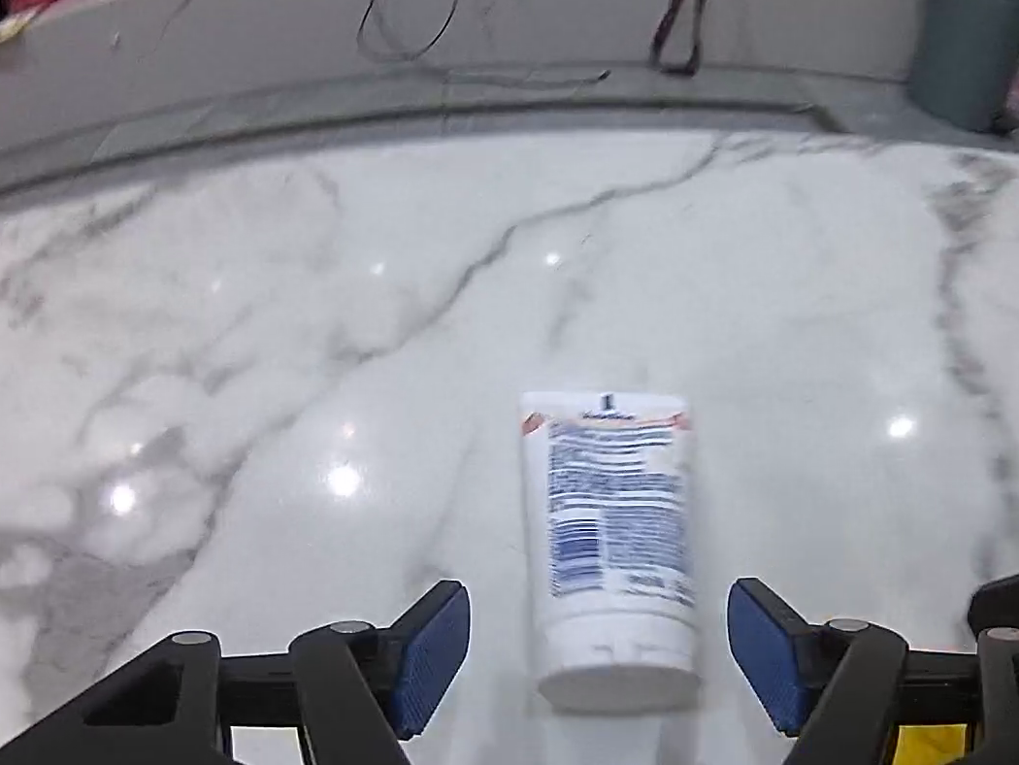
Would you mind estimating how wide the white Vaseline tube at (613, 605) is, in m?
0.04 m
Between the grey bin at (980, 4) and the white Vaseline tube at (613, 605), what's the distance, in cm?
167 cm
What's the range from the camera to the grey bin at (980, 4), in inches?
49 in
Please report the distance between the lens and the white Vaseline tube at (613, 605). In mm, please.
180 mm
